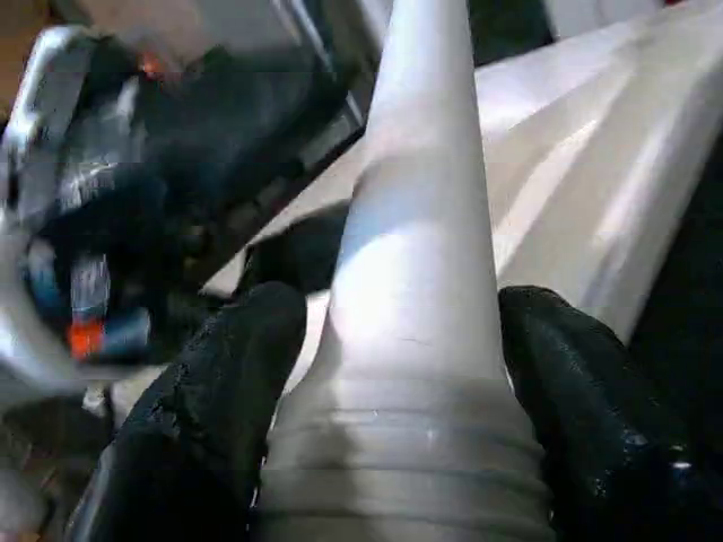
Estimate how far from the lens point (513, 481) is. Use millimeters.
66
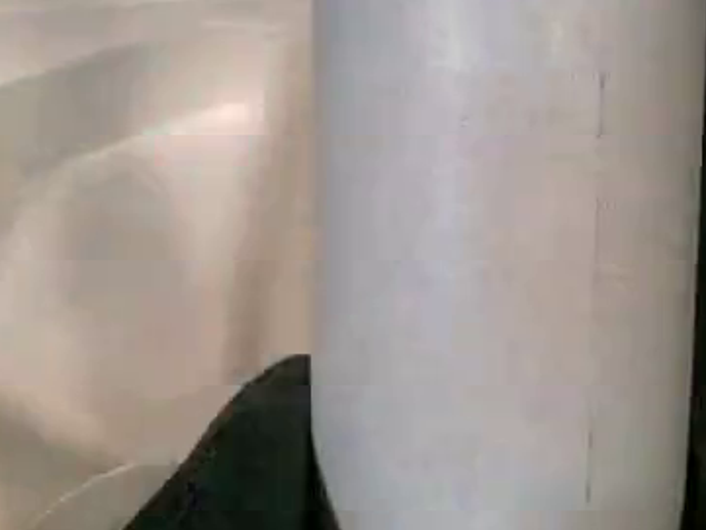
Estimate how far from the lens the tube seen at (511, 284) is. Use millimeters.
68
